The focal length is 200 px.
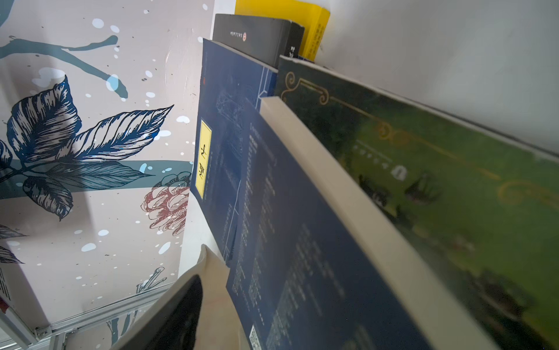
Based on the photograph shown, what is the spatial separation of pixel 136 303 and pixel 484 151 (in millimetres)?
1079

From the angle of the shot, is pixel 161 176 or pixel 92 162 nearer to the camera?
pixel 92 162

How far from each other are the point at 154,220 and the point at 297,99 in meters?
0.656

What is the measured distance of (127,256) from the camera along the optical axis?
64.8cm

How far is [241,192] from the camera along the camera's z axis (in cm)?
15.4

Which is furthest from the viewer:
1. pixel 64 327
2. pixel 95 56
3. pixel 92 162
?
pixel 64 327

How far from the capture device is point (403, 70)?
4.20 inches

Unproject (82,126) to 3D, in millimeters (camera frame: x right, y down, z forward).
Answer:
(-384, -85, 383)

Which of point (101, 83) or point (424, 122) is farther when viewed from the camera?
point (101, 83)

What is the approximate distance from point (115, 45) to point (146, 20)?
2.68 inches

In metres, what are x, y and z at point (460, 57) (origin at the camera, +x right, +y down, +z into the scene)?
(0.082, -0.048, 0.088)

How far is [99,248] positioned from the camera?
57.5 cm

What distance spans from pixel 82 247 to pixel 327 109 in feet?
2.500

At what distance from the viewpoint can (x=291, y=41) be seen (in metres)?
0.134

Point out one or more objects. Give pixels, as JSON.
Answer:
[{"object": "top navy book", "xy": [302, 242]}]

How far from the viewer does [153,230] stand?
630mm

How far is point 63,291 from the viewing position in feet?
1.985

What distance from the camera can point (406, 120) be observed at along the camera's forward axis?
2.94 inches
